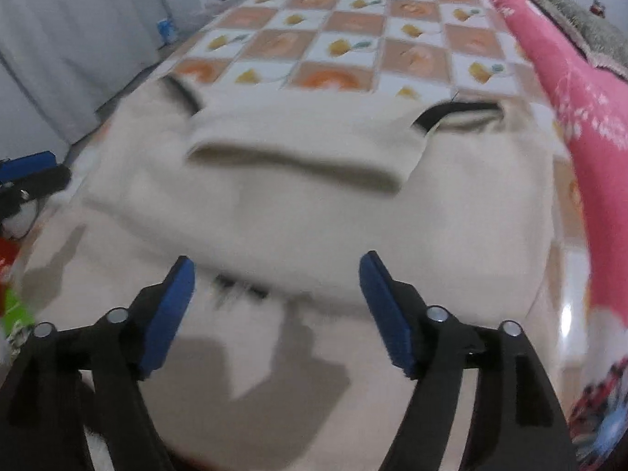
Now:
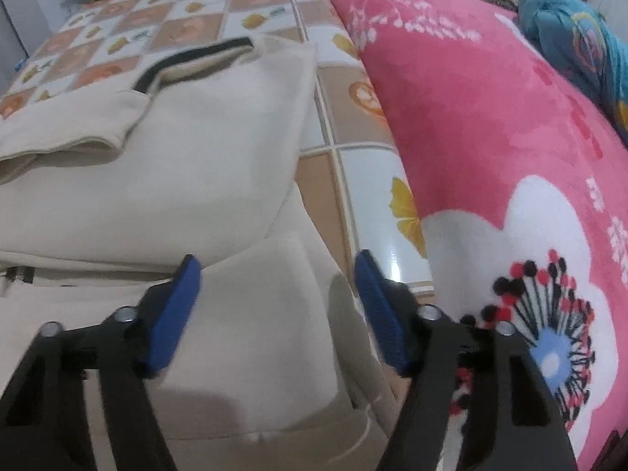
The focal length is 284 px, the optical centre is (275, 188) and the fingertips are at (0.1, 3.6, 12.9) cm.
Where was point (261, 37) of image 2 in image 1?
[506, 105]
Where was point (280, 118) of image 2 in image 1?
[535, 203]
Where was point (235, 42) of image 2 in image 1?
[487, 103]
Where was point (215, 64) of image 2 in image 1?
[473, 123]
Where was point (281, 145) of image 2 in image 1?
[539, 231]
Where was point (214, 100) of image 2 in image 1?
[480, 162]
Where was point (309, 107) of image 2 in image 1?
[551, 198]
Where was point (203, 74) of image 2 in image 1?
[463, 130]
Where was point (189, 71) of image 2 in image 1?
[456, 124]
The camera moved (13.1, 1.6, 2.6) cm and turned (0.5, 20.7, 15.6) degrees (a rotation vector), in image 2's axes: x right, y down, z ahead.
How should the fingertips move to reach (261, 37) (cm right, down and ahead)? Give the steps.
Same point in image 1: (506, 105)
Lens distortion: too large to triangulate
Depth ~ 24.8 cm
Right of the camera ~ -1.4 cm
Down from the camera ~ -14.7 cm
Offset = (right, down, depth) - fingertips = (-1.4, -14.7, 24.8) - (0.1, 3.6, 12.9) = (-1.5, -18.3, 11.9) cm
Between the fingers? no
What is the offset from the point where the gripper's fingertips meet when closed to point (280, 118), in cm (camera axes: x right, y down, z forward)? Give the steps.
Same point in image 1: (535, 203)
Lens distortion: too large to triangulate
Depth ~ 17.6 cm
Right of the camera = (x - centre x) * depth / focal length = (280 - 275) * 17.6 / 284 = 0.3 cm
Down from the camera = (y - centre y) * depth / focal length = (118 - 188) * 17.6 / 284 = -4.3 cm
Offset = (right, down, depth) - fingertips = (0.3, -4.3, 17.6) - (0.1, 3.6, 12.9) = (0.2, -7.9, 4.7) cm
Between the fingers? no
